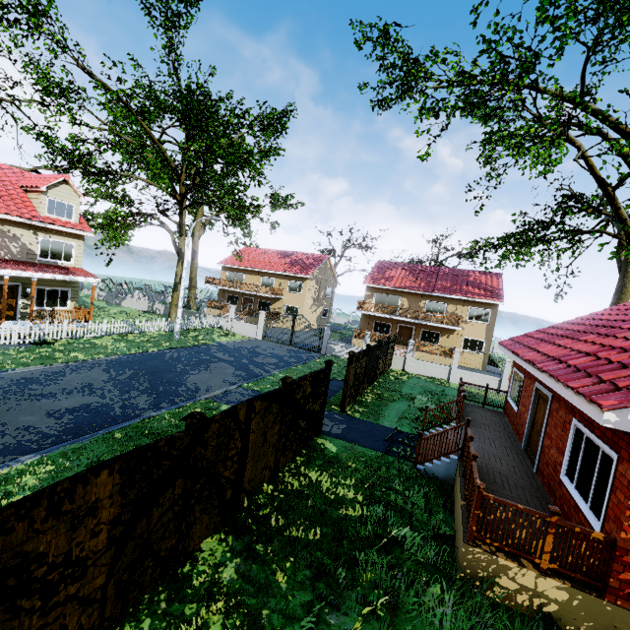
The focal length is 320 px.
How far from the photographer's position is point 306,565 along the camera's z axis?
5.54m

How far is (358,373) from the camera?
48.3 feet

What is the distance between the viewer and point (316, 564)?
5430mm

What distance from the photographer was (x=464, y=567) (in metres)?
5.61

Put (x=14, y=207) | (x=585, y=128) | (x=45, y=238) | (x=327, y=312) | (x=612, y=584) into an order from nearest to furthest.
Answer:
(x=612, y=584), (x=585, y=128), (x=14, y=207), (x=45, y=238), (x=327, y=312)

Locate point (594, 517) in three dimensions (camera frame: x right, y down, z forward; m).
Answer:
(4.92, 3.57, 5.56)

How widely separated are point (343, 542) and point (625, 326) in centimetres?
934

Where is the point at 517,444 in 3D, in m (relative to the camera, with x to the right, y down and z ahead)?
(6.73, 4.31, 10.48)

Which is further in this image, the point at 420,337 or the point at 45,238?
the point at 420,337

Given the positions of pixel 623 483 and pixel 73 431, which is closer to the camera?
pixel 623 483

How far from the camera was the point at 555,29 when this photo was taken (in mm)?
12641

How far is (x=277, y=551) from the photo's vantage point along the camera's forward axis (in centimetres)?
567

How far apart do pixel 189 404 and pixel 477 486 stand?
9.96 m

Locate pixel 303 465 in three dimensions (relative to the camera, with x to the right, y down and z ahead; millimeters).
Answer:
(-315, 4174, 8758)

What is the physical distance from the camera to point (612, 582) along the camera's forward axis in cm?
481

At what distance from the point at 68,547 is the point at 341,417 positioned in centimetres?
997

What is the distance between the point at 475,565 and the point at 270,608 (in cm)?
360

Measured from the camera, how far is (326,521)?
657cm

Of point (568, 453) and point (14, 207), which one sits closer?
point (568, 453)

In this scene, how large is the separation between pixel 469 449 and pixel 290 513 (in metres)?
4.52

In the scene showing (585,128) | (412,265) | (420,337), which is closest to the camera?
(585,128)

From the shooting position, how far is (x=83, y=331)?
19.9 meters

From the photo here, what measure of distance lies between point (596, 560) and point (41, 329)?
22.6m
